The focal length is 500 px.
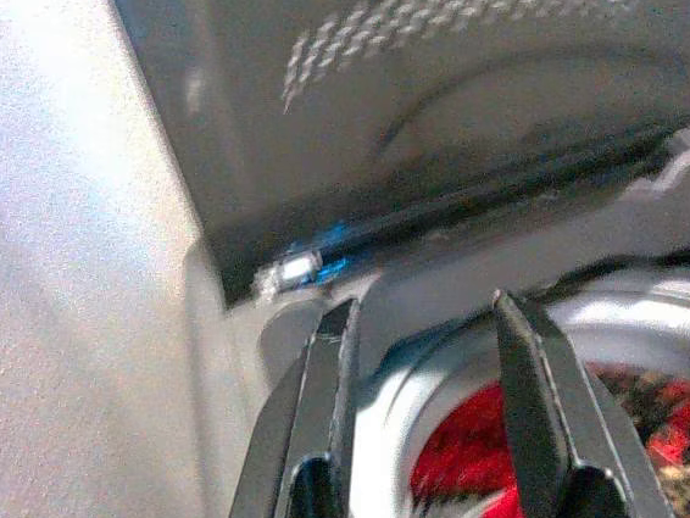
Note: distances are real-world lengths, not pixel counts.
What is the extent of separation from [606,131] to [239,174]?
301 millimetres

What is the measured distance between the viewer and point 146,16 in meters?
0.266

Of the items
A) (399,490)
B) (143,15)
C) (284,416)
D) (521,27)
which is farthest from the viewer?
(399,490)

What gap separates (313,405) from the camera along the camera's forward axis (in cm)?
7.6

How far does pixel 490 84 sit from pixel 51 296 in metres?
0.408

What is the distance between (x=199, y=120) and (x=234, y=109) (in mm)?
22

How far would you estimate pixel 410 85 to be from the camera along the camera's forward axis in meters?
0.331

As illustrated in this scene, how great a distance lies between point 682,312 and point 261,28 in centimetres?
43.2

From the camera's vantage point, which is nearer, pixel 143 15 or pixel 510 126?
pixel 143 15

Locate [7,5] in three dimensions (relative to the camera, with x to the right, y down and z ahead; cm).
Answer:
(-25.0, -18.8, 37.4)

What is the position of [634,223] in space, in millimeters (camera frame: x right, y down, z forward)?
(243, -30, 405)

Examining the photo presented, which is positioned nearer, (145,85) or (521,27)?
(145,85)

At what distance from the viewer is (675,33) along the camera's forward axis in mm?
374

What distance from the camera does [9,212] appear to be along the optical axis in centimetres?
41.6

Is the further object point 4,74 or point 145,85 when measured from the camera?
point 4,74

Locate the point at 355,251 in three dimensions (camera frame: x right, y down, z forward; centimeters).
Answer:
(0.8, -0.6, 36.3)

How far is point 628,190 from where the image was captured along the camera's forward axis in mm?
394

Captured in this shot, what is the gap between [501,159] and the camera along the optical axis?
15.04 inches

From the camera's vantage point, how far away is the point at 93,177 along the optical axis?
0.437 meters

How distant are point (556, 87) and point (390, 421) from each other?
298 mm

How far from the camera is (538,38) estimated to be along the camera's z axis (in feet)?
1.139

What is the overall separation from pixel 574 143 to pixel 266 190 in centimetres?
25.4

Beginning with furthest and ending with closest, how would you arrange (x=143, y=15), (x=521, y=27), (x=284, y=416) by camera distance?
(x=521, y=27) → (x=143, y=15) → (x=284, y=416)
